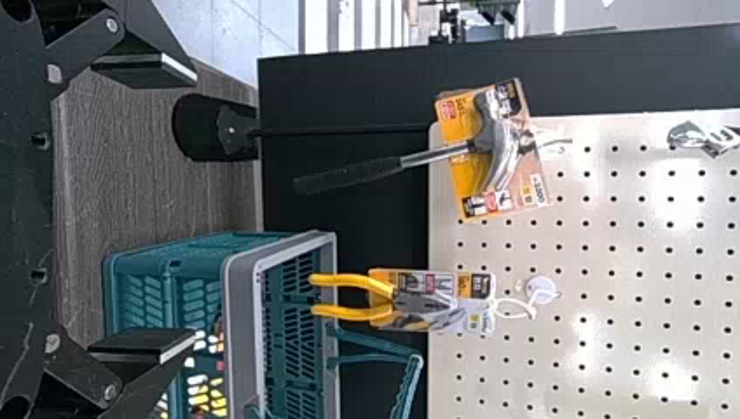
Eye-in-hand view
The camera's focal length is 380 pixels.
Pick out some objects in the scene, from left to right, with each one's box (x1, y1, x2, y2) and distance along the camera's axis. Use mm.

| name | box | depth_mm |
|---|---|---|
| teal plastic basket | [103, 232, 288, 419] | 317 |
| hammer with black handle | [293, 93, 529, 196] | 370 |
| yellow-handled pliers | [309, 274, 398, 321] | 407 |
| white pegboard | [428, 110, 740, 419] | 431 |

